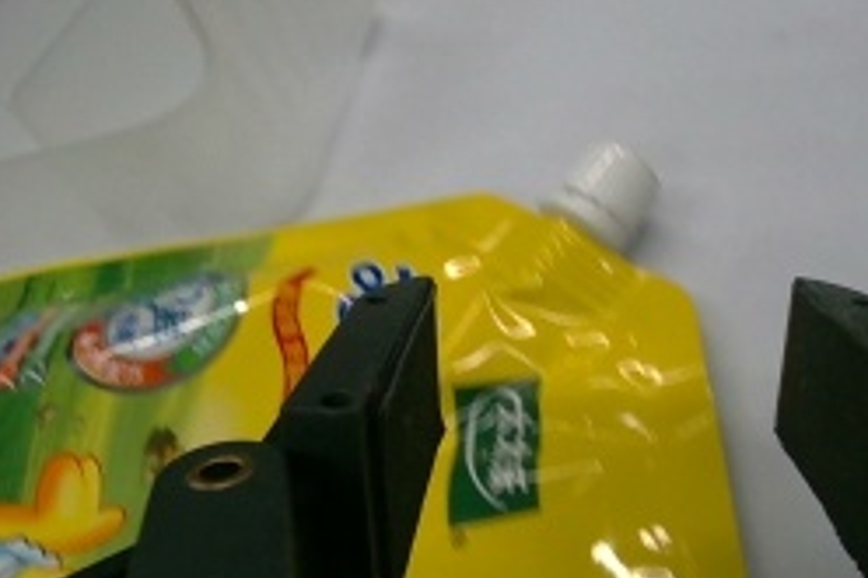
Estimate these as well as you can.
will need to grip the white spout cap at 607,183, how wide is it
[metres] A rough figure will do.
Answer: Approx. 0.02 m.
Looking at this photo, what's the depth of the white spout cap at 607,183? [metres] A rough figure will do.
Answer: Approx. 0.18 m.
